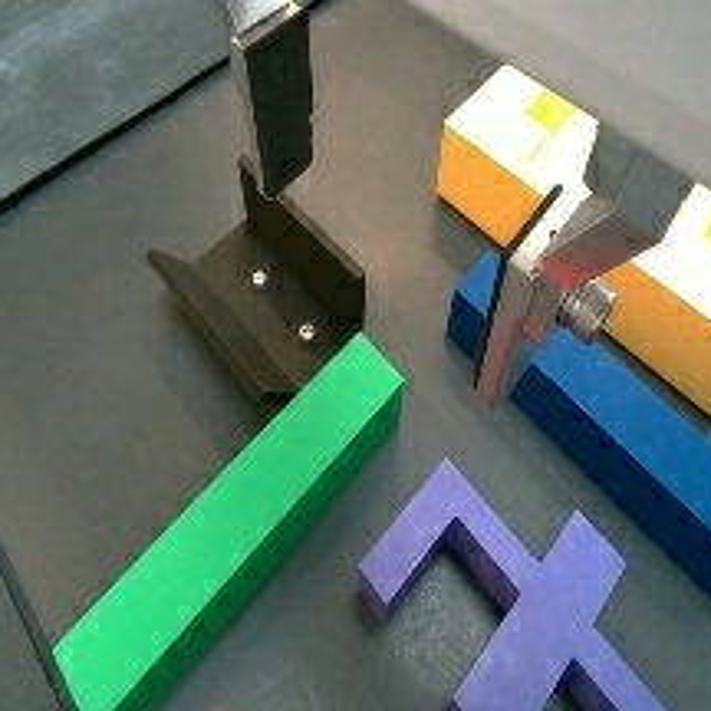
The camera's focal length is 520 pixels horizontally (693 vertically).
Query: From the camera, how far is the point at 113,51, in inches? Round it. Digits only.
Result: 17
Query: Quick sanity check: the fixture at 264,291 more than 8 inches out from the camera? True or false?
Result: true
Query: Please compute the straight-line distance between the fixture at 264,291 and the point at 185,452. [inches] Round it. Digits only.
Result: 4
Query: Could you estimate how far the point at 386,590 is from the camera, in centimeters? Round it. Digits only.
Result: 25
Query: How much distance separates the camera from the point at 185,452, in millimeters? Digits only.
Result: 316
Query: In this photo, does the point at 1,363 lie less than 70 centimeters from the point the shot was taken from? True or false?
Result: true
